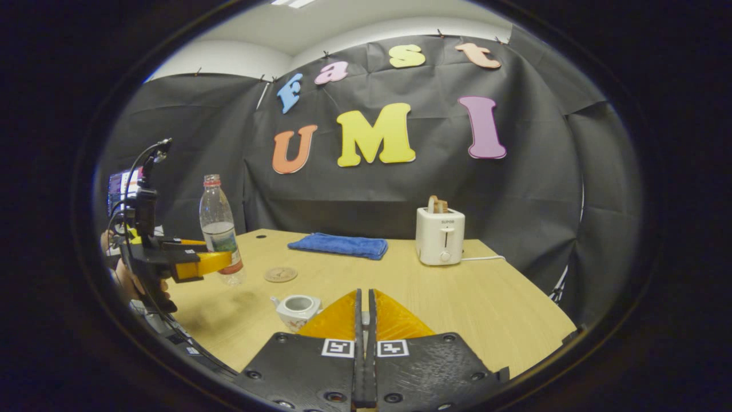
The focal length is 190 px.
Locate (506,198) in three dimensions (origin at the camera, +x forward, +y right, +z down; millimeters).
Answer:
(544, 529, -53)

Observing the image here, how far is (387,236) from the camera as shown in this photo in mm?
769

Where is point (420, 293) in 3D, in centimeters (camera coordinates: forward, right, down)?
(34.4, 11.4, 20.0)

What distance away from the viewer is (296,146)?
925 mm

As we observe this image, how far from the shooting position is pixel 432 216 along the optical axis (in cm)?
46.7

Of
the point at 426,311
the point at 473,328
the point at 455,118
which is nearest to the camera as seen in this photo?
the point at 473,328

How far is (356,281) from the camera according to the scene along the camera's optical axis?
1.366 feet

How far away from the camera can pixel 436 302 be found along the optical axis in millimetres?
298

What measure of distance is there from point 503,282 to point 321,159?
0.919 meters

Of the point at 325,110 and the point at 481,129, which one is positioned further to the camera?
the point at 325,110

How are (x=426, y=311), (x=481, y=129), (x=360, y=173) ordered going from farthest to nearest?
(x=360, y=173) > (x=481, y=129) > (x=426, y=311)

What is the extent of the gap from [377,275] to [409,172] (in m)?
0.457

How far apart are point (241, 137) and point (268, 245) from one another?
99.8 centimetres

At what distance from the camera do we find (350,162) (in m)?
0.804

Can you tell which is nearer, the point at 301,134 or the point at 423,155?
the point at 423,155

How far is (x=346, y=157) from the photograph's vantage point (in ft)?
2.657

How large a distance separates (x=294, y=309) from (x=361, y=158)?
0.710 m

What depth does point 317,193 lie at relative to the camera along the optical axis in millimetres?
866

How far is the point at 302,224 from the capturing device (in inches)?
35.95

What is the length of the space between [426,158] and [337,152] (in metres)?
0.421

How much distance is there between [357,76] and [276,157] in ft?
2.384

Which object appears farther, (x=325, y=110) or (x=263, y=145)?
(x=263, y=145)

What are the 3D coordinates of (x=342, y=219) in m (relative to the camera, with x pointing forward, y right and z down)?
(0.825, -0.112, 0.043)
